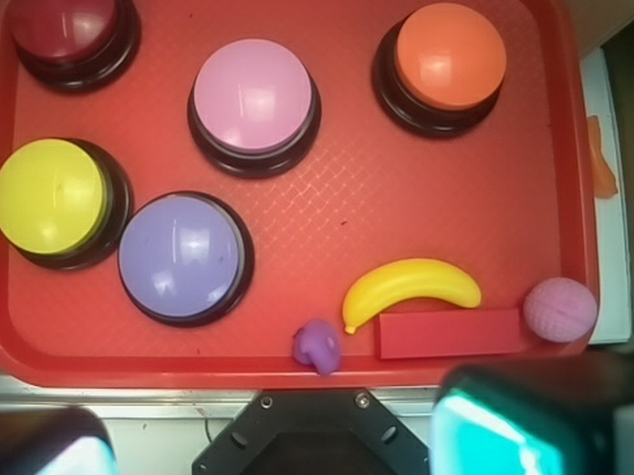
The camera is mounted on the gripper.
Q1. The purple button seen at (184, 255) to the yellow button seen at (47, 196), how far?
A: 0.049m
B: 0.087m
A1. B

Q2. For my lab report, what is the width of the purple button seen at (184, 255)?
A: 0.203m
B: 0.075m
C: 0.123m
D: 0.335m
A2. B

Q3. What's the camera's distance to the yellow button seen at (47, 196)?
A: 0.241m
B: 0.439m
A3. A

